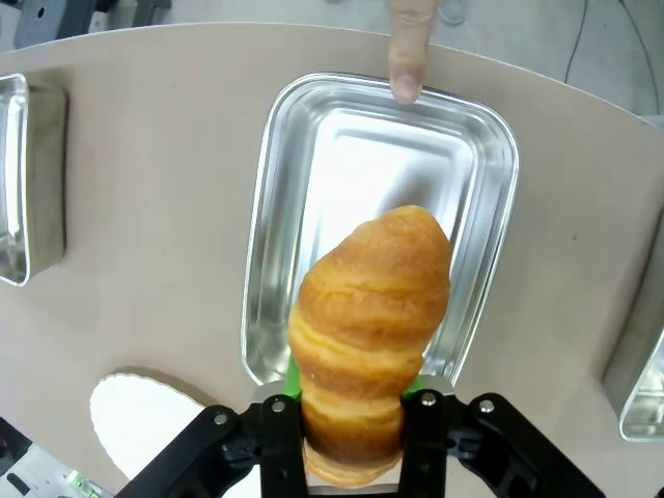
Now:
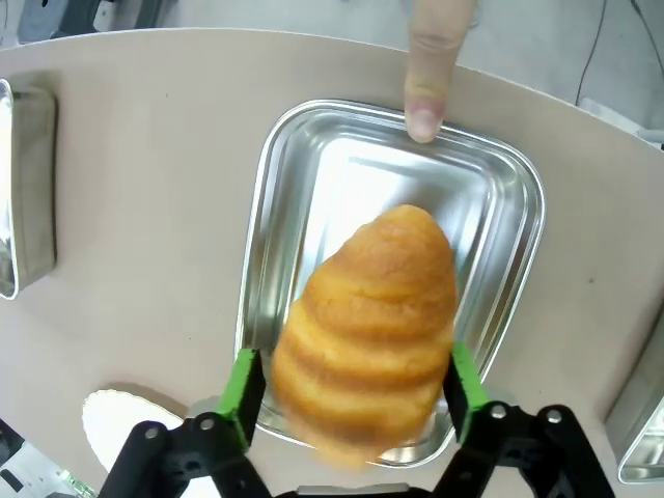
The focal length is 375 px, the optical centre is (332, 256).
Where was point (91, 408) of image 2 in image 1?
[100, 395]
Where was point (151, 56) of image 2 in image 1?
[159, 50]
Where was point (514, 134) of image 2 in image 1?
[491, 103]
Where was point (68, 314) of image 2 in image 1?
[78, 302]
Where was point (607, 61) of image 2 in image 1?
[592, 52]
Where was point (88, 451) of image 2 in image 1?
[96, 446]
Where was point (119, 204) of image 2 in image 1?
[129, 189]
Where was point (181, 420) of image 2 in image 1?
[190, 398]
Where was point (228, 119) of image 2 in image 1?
[232, 103]
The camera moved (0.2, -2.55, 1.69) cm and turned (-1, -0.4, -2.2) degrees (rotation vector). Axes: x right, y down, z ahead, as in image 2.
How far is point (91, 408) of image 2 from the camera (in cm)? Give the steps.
Match in image 1: (100, 395)
Lens distortion: too large to triangulate
Depth ~ 31.1 cm
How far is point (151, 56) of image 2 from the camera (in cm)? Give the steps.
Match in image 1: (159, 50)
Lens distortion: too large to triangulate
Depth ~ 20.9 cm
